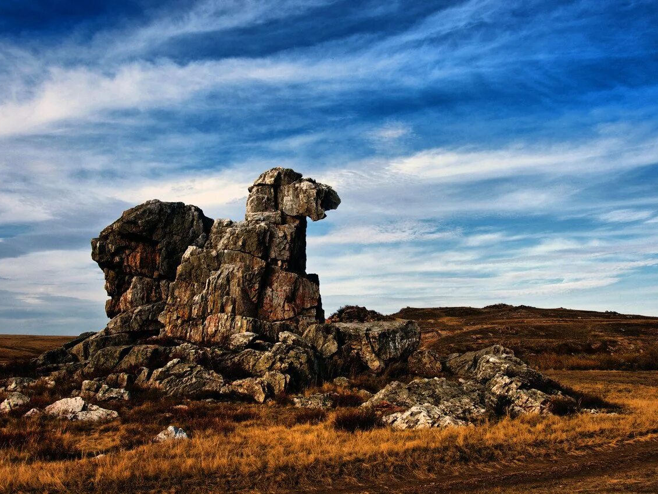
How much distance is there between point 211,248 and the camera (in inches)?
1703

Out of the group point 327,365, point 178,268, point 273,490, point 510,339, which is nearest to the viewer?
point 273,490

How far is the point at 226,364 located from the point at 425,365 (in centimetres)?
1566

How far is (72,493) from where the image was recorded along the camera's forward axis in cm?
1240

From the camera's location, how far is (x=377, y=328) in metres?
37.3

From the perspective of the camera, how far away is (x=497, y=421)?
65.1 ft

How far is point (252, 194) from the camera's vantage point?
152ft

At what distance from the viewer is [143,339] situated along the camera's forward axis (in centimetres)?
4110

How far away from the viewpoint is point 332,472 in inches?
545

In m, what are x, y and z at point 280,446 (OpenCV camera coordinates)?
(-1.74, 7.21, 16.22)

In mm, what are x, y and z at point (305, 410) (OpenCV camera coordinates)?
(-1224, 8395, 23096)

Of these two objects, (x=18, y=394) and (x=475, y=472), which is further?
(x=18, y=394)

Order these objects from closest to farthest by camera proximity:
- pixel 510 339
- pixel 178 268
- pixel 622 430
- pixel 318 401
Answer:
pixel 622 430 → pixel 318 401 → pixel 178 268 → pixel 510 339

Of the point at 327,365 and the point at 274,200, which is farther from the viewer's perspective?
the point at 274,200

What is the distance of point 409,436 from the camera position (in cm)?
1710

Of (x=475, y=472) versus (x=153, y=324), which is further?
(x=153, y=324)

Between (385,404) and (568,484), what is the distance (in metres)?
11.0

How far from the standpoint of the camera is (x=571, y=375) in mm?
37297

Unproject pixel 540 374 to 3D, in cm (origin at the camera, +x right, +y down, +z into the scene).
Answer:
(1302, 784, 2721)

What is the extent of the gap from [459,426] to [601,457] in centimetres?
516

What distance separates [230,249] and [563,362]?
34.9 metres

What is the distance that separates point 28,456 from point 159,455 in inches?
176

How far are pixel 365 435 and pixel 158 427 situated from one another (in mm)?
9138
